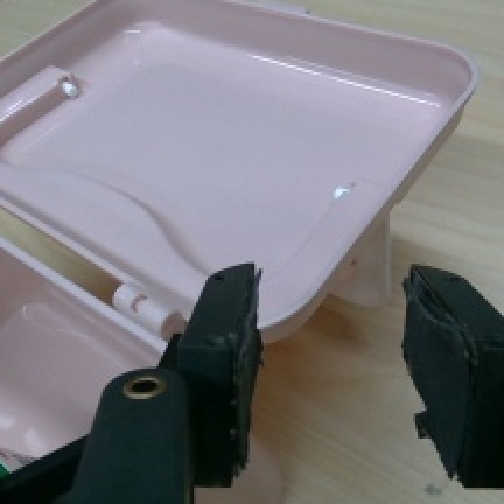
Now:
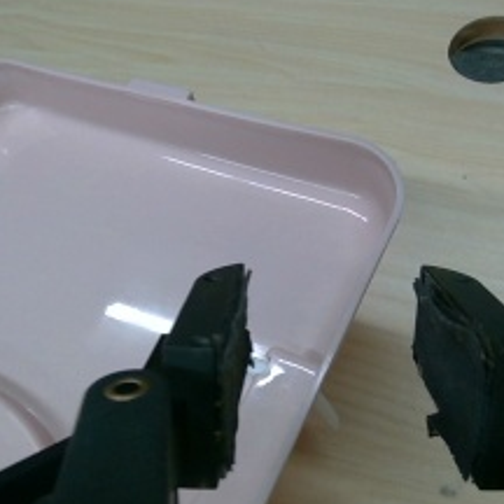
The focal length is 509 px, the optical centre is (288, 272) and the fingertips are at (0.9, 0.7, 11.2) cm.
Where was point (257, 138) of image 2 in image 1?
[357, 45]
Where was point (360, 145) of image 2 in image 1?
[446, 48]
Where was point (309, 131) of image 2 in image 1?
[402, 37]
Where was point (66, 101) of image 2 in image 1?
[197, 19]
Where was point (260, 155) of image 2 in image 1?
[355, 62]
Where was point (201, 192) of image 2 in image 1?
[301, 90]
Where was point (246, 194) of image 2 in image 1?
[337, 91]
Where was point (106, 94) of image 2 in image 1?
[234, 11]
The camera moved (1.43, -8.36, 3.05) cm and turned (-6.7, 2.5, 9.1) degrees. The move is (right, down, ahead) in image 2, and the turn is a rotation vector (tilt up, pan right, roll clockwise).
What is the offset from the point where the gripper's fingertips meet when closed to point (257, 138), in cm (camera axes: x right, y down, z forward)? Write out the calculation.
In image 1: (357, 45)
Lens distortion: small
Without the rotation = (357, 45) rotated by (6.7, -2.5, -9.1) degrees = (294, -36)
Disparity in y = -36 - 138 = -174 px
Pixels from centre = -36 - 272 = -308 px
Depth = (focal length * move down - pixels from centre * move ahead) / disparity = (509 * (-8.36) - (-308) * 3.05) / (-174) = (-4255.24 - (-939.4)) / (-174) = -3315.84 / (-174) = 19.1 cm
Right of the camera = (x - centre x) * depth / focal length = (257 - 288) * 19.1 / 509 = -1.2 cm
Down from the camera = (y - centre y) * depth / focal length = (138 - 272) * 19.1 / 509 = -5.0 cm
From the fingertips = (right, down, depth) - fingertips = (-1.2, -5.0, 19.1) - (0.9, 0.7, 11.2) = (-2.1, -5.7, 7.9) cm
If I closed now, would that point be between the fingertips? no
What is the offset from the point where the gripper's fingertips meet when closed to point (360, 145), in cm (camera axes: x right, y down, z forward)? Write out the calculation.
In image 1: (446, 48)
Lens distortion: small
Without the rotation = (446, 48) rotated by (6.7, -2.5, -9.1) degrees = (387, -46)
Disparity in y = -46 - 145 = -191 px
Pixels from centre = -46 - 272 = -318 px
Depth = (focal length * move down - pixels from centre * move ahead) / disparity = (509 * (-8.36) - (-318) * 3.05) / (-191) = (-4255.24 - (-969.9)) / (-191) = -3285.34 / (-191) = 17.2 cm
Right of the camera = (x - centre x) * depth / focal length = (360 - 288) * 17.2 / 509 = 2.4 cm
Down from the camera = (y - centre y) * depth / focal length = (145 - 272) * 17.2 / 509 = -4.3 cm
From the fingertips = (right, down, depth) - fingertips = (2.4, -4.3, 17.2) - (0.9, 0.7, 11.2) = (1.5, -5.0, 6.0) cm
If I closed now, would that point be between the fingertips? no
